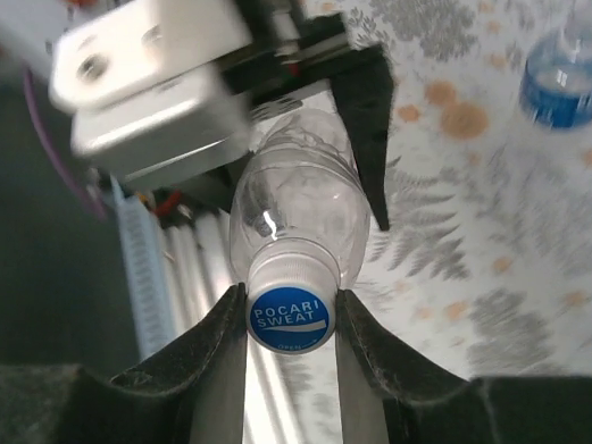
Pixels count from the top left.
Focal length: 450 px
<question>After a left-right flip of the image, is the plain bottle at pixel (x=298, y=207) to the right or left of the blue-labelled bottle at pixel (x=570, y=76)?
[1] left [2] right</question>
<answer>[2]</answer>
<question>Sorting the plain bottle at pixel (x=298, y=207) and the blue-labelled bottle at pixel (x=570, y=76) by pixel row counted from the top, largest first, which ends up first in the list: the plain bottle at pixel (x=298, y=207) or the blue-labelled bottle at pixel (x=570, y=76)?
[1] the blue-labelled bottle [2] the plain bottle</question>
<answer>[2]</answer>
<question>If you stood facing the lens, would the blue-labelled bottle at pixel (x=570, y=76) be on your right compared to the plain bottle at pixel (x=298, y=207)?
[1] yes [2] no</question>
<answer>[2]</answer>
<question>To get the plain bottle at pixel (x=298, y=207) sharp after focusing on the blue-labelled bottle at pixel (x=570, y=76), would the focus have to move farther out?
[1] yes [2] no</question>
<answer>[2]</answer>
